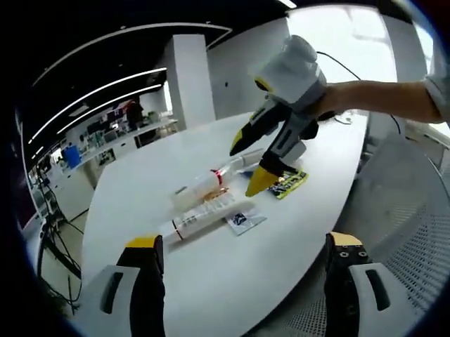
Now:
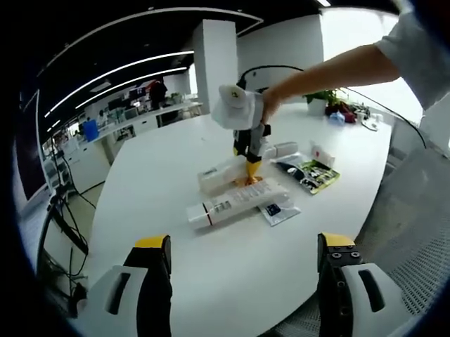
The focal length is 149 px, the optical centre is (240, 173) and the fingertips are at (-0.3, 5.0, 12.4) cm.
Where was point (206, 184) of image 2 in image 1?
[179, 201]
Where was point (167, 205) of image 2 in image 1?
[144, 224]
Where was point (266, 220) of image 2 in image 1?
[233, 230]
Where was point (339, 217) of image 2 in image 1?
[309, 218]
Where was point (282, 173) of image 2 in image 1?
[248, 182]
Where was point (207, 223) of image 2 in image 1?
[178, 238]
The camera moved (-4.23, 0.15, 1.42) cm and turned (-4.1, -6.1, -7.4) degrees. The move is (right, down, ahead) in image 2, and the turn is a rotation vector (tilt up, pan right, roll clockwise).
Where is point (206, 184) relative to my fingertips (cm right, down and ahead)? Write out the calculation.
In image 1: (179, 201)
Lens distortion: too large to triangulate
Estimated depth ≈ 29.1 cm
Right of the camera ≈ -6.7 cm
Down from the camera ≈ 2.4 cm
From the fingertips = (right, down, depth) - fingertips = (-6.7, 2.4, 29.1) - (-0.3, 5.0, 12.4) = (-6.4, -2.6, 16.7) cm
Would the fingertips close on that exact spot? no
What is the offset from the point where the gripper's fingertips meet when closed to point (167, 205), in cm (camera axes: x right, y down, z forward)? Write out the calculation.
In image 1: (144, 224)
Lens distortion: too large to triangulate
Estimated depth ≈ 28.5 cm
Right of the camera ≈ -15.4 cm
Down from the camera ≈ 6.8 cm
From the fingertips = (right, down, depth) - fingertips = (-15.4, 6.8, 28.5) - (-0.3, 5.0, 12.4) = (-15.1, 1.8, 16.1) cm
Would the fingertips close on that exact spot? no
